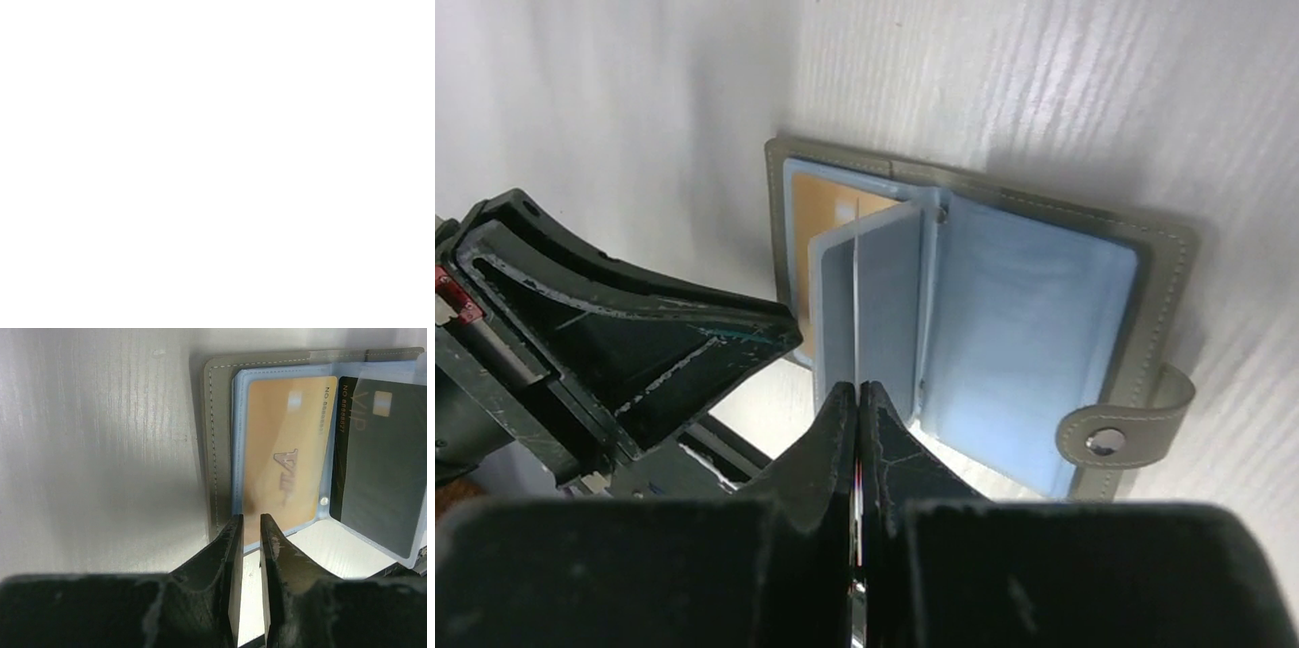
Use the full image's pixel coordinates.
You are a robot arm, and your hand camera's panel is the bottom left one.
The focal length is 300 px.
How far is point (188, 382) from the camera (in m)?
0.117
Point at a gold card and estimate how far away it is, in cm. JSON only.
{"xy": [289, 446], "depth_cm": 15.0}
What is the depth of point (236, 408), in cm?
12.5
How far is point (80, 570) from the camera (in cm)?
11.7
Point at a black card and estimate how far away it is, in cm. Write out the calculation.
Position in the image: (386, 468)
Edges: (366, 537), (401, 383)
Apparent size = sqrt((401 - 366)^2 + (537 - 383)^2) = 158 px
Actual size ≈ 8.2 cm
Distance = focal length * actual size / apparent size = 300 * 8.2 / 158 = 15.6 cm
